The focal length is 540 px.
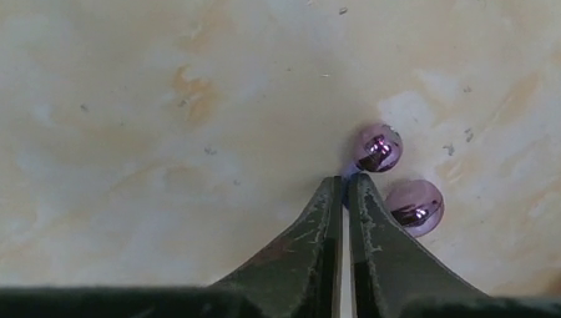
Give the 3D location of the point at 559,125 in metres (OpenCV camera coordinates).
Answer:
(0.085, -0.010, 0.155)

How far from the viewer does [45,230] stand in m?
0.144

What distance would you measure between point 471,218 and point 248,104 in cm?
8.4

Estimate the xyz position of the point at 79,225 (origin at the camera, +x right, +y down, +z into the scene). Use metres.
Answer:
(-0.050, 0.016, 0.145)

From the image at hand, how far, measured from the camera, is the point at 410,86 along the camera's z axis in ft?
0.457

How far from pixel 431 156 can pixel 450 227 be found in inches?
1.17

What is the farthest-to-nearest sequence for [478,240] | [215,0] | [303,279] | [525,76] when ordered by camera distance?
1. [478,240]
2. [525,76]
3. [215,0]
4. [303,279]

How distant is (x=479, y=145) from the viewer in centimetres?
15.3

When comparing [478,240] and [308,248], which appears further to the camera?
[478,240]

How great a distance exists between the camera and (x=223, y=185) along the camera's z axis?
0.479 ft

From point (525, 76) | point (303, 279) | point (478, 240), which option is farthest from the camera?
point (478, 240)

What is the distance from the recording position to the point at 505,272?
0.185m

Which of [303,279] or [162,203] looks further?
[162,203]

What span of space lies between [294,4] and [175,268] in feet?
0.266

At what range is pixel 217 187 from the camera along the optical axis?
14.6cm

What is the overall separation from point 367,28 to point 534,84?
5.5 cm

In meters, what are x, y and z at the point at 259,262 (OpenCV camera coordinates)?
(-0.003, 0.017, 0.090)

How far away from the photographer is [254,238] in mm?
157

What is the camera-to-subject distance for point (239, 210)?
0.496 ft

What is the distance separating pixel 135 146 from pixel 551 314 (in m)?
0.117

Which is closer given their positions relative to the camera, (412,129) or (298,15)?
(298,15)

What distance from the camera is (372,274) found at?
83 millimetres

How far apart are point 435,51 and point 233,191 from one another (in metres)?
0.065
